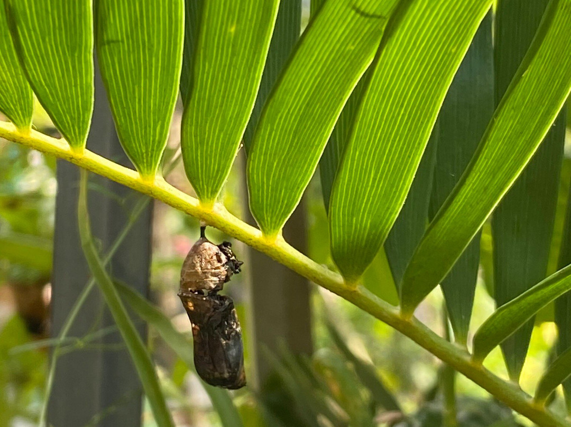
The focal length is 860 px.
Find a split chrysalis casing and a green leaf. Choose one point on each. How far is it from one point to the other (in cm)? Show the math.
Split chrysalis casing: at (212, 313), depth: about 15.0 cm
Green leaf: at (456, 158), depth: about 15.7 cm
Offset across the image: about 5.2 cm
Depth offset = 15.7 - 15.0 = 0.7 cm
Distance = sqrt(offset across the image^2 + depth offset^2) = sqrt(5.2^2 + 0.7^2) = 5.2 cm
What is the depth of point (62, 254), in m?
0.20
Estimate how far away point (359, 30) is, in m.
0.13
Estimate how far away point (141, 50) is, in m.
0.13
